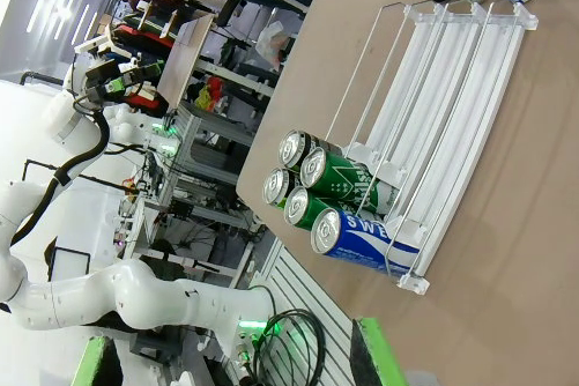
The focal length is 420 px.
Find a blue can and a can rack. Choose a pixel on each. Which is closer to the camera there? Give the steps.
Blue can: at (342, 236), depth: about 43.3 cm
Can rack: at (430, 130), depth: about 52.3 cm
Comparison: 43.3 < 52.3
Closer to the camera: blue can
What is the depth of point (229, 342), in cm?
102.3
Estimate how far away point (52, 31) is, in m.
4.286
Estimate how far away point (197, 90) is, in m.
4.675
